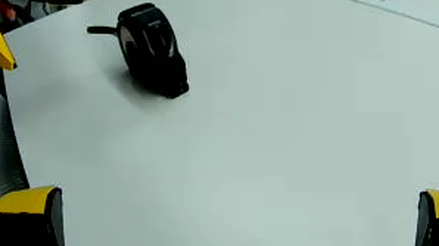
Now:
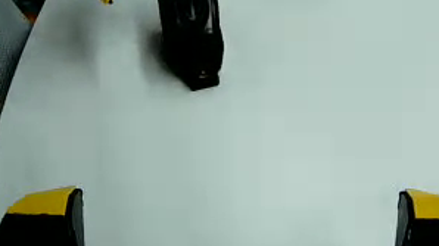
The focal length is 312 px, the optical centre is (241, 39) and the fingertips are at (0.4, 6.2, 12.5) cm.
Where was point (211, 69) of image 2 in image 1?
[182, 80]
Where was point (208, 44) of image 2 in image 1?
[174, 64]
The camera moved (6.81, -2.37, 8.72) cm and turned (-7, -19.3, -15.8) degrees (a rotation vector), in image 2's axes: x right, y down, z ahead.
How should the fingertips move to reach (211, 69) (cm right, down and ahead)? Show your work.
In image 1: (182, 80)
Lens distortion: small
Without the rotation = (182, 80) rotated by (7, 19.3, 15.8) degrees = (283, 39)
Parallax in x = 283 - 211 = 72 px
Pixels from centre = 283 - 241 = 42 px
Depth = (focal length × move right - pixels from centre × move ahead) / parallax = (312 × 6.81 - 42 × 8.72) / 72 = (2124.72 - 366.24) / 72 = 1758.48 / 72 = 24.4 cm
Right of the camera = (x - centre x) × depth / focal length = (211 - 241) × 24.4 / 312 = -2.3 cm
Down from the camera = (y - centre y) × depth / focal length = (69 - 39) × 24.4 / 312 = 2.3 cm
From the fingertips = (right, down, depth) - fingertips = (-2.3, 2.3, 24.4) - (0.4, 6.2, 12.5) = (-2.7, -3.9, 11.9) cm
Would closing now pinch that exact spot? no
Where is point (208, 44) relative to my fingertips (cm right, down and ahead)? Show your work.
In image 1: (174, 64)
Lens distortion: small
Without the rotation = (174, 64) rotated by (7, 19.3, 15.8) degrees = (280, 21)
Parallax in x = 280 - 208 = 72 px
Pixels from centre = 280 - 241 = 39 px
Depth = (focal length × move right - pixels from centre × move ahead) / parallax = (312 × 6.81 - 39 × 8.72) / 72 = (2124.72 - 340.08) / 72 = 1784.64 / 72 = 24.8 cm
Right of the camera = (x - centre x) × depth / focal length = (208 - 241) × 24.8 / 312 = -2.6 cm
Down from the camera = (y - centre y) × depth / focal length = (44 - 39) × 24.8 / 312 = 0.4 cm
From the fingertips = (right, down, depth) - fingertips = (-2.6, 0.4, 24.8) - (0.4, 6.2, 12.5) = (-3.0, -5.8, 12.3) cm
Would closing now pinch that exact spot? no
